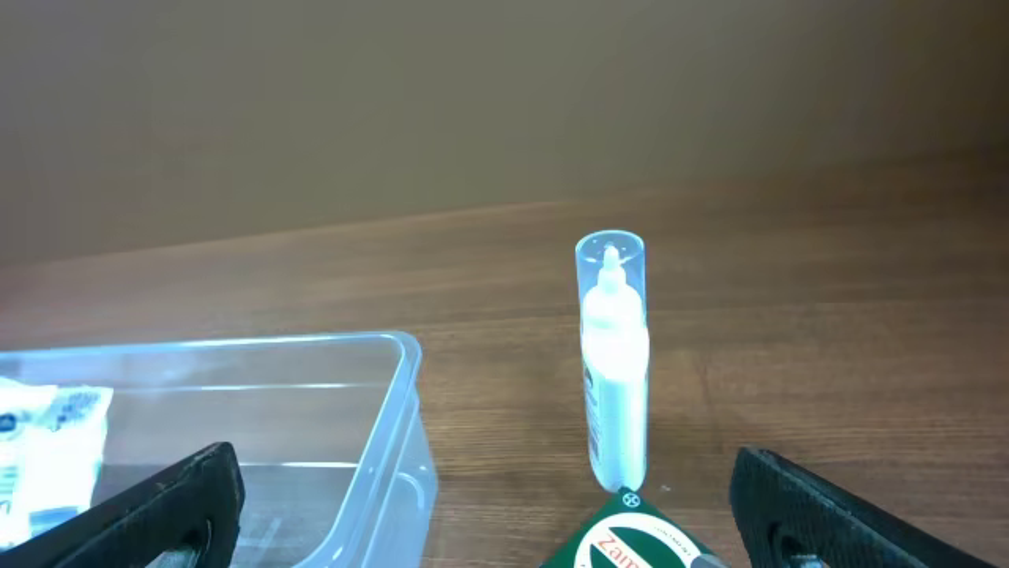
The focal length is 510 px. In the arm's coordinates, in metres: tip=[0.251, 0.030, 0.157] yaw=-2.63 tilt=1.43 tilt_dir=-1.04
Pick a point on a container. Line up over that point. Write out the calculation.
Container: at (306, 396)
Where the gripper would land: below the picture
Offset right in the picture: about -0.133 m
Offset up in the picture: about 0.153 m
Picture right, in the arm's axes = (cos(yaw), sin(yaw)) = (cos(-2.63), sin(-2.63)) = (-0.872, -0.490)
Picture up, in the arm's axes = (-sin(yaw), cos(yaw)) = (0.490, -0.872)
Move = offset right * picture right + offset up * picture up = -0.133 * (-0.872, -0.490) + 0.153 * (0.490, -0.872) = (0.191, -0.068) m
Goal = tip + move = (0.251, 0.030) + (0.191, -0.068) = (0.442, -0.038) m
Distance to move = sqrt(0.191^2 + (-0.068)^2) = 0.203 m
Lined up before the move (within 0.02 m)? 0.203 >= 0.02, so no
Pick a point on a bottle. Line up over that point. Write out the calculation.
Bottle: at (625, 456)
Where the gripper would land: below the picture
Offset right in the picture: about 0.040 m
Offset up in the picture: about 0.105 m
Picture right, in the arm's axes = (cos(yaw), sin(yaw)) = (cos(-2.63), sin(-2.63)) = (-0.872, -0.490)
Picture up, in the arm's axes = (-sin(yaw), cos(yaw)) = (0.490, -0.872)
Move = offset right * picture right + offset up * picture up = 0.040 * (-0.872, -0.490) + 0.105 * (0.490, -0.872) = (0.017, -0.111) m
Goal = tip + move = (0.251, 0.030) + (0.017, -0.111) = (0.268, -0.081) m
Distance to move = sqrt(0.017^2 + (-0.111)^2) = 0.112 m
Lined up before the move (within 0.02 m)? 0.112 >= 0.02, so no
